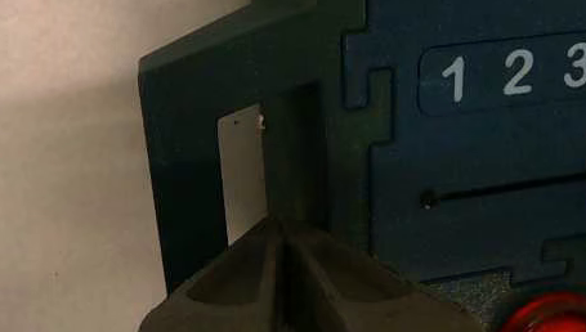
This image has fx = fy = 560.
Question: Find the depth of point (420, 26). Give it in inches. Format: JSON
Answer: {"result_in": 5.4}

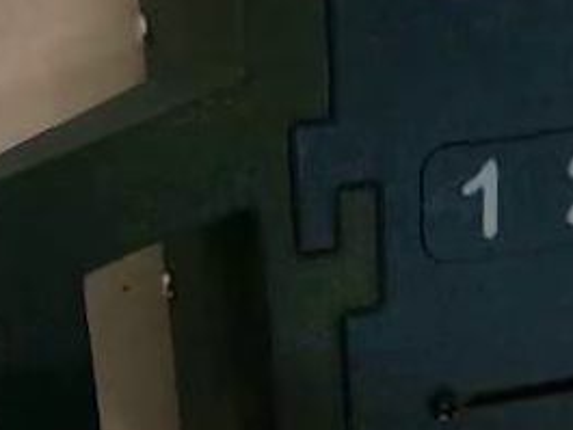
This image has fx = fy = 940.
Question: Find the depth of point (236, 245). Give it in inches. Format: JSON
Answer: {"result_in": 5.9}

